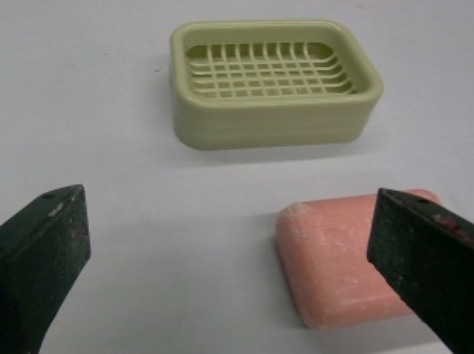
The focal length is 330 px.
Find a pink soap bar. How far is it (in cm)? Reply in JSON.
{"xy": [343, 293], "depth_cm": 12.5}
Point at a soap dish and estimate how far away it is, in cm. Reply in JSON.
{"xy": [277, 84], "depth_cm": 21.2}
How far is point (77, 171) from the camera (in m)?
0.188
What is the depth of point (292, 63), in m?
0.226
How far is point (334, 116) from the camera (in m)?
0.189
